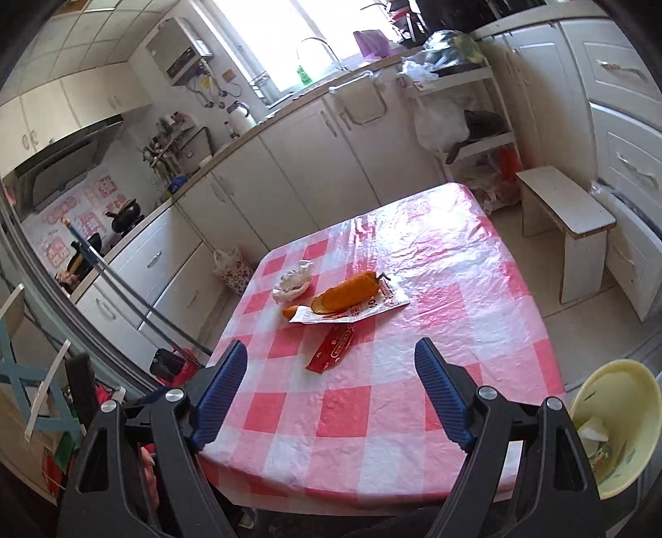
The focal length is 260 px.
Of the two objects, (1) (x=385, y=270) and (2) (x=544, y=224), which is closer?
(1) (x=385, y=270)

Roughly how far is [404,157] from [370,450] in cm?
115.6

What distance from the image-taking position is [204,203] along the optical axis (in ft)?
4.50

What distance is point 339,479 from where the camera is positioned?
0.17 meters

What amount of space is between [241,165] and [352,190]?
0.60m

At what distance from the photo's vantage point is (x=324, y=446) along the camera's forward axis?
0.21 m

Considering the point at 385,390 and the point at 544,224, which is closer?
the point at 385,390

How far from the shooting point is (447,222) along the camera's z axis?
1.211 ft

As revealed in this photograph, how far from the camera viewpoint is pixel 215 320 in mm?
1474

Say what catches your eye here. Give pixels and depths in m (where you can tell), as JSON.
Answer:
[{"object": "bench", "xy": [569, 200]}, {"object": "white printed wrapper", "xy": [372, 308], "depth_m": 0.321}, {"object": "crumpled white tissue", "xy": [295, 282], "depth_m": 0.415}, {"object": "pale yellow bin", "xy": [617, 431]}, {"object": "red wrapper", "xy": [333, 346], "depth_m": 0.309}]

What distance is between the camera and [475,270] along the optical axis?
276 mm

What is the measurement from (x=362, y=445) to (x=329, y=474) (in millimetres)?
42

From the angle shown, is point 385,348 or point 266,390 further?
point 266,390

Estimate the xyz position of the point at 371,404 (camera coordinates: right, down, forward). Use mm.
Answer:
(39, 124, 224)

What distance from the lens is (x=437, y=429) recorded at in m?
0.17

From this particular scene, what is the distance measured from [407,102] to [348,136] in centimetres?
32.1

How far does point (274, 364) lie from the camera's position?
1.097 feet

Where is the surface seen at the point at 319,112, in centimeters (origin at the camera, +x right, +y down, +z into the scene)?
(-5.4, -75.0, 98.5)
